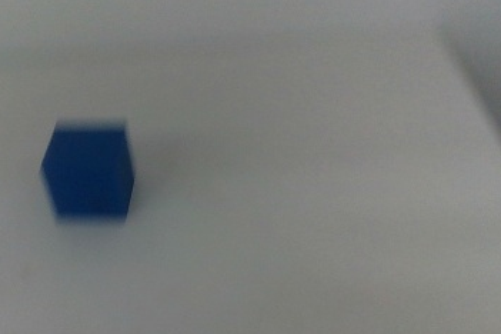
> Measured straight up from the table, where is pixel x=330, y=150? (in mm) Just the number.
0
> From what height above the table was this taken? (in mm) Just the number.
322
